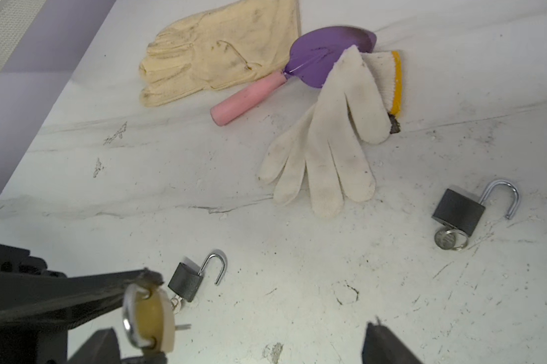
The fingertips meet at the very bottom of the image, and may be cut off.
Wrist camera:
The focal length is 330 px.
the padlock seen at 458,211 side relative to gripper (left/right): right
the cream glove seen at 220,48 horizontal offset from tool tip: left 1.7 centimeters
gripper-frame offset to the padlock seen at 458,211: right 19.7 centimeters, then down 8.6 centimeters, then forward 17.6 centimeters
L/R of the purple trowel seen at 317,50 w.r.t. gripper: right
